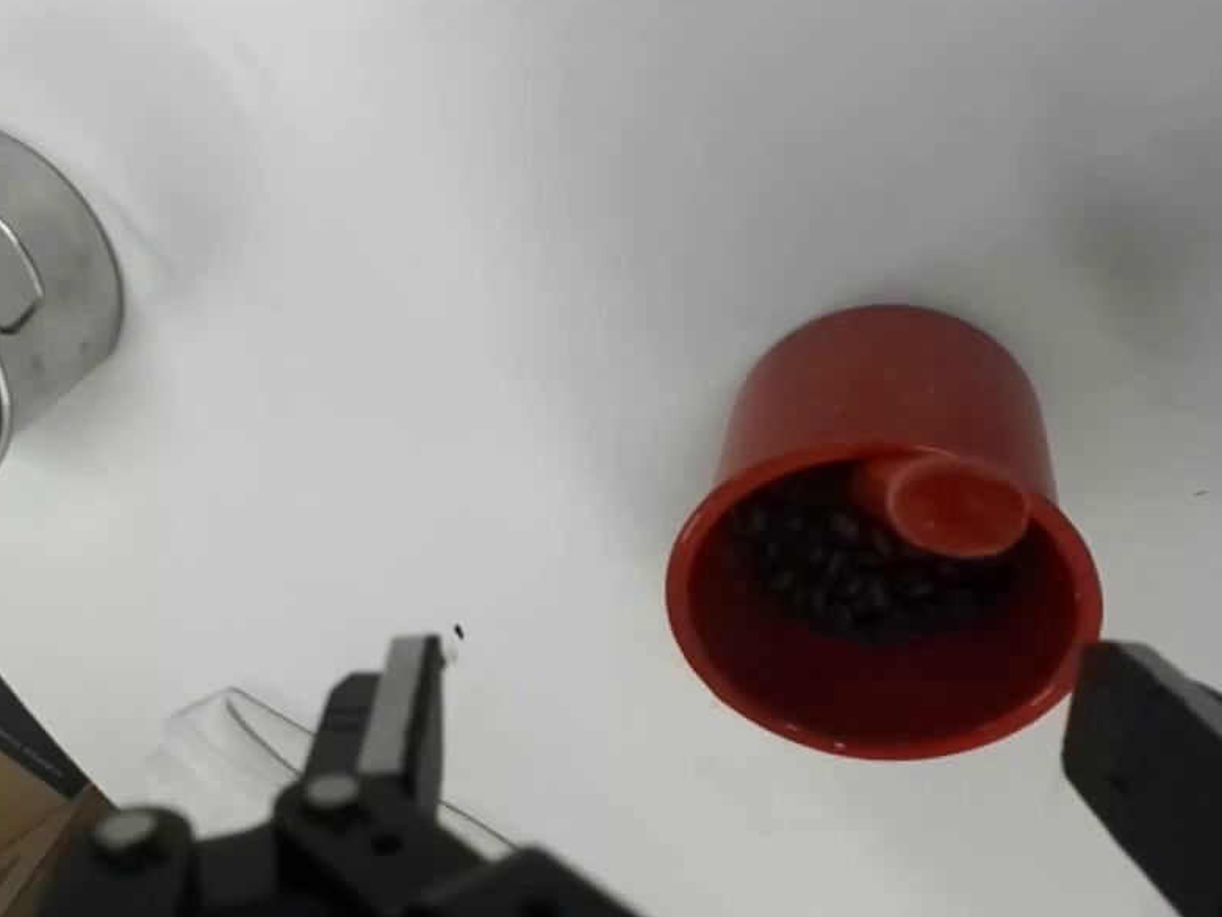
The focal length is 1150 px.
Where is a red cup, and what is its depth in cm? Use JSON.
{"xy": [886, 373], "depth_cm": 26.3}
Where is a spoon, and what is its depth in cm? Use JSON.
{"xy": [955, 507], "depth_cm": 25.3}
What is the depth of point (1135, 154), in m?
0.264
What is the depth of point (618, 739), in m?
0.432
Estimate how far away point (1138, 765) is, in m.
0.142
